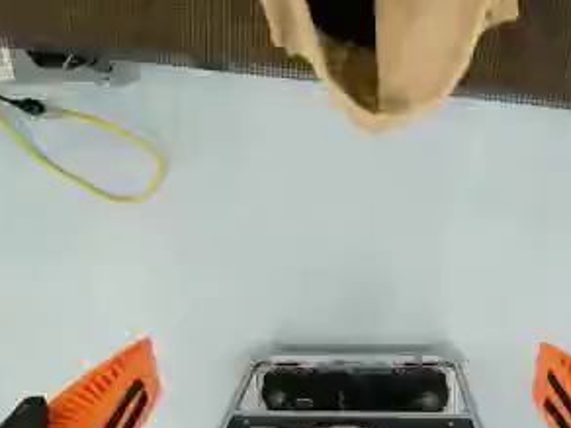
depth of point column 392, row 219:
115 cm
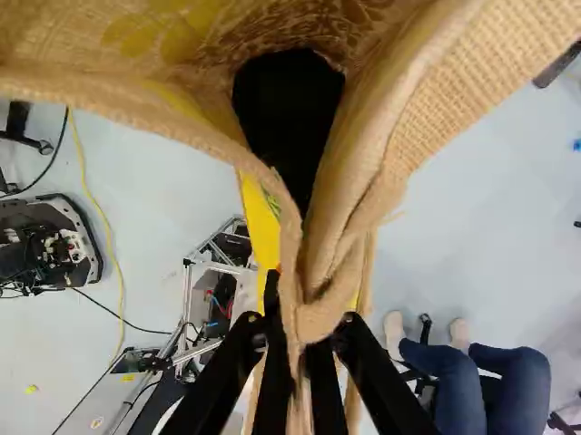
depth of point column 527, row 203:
112 cm
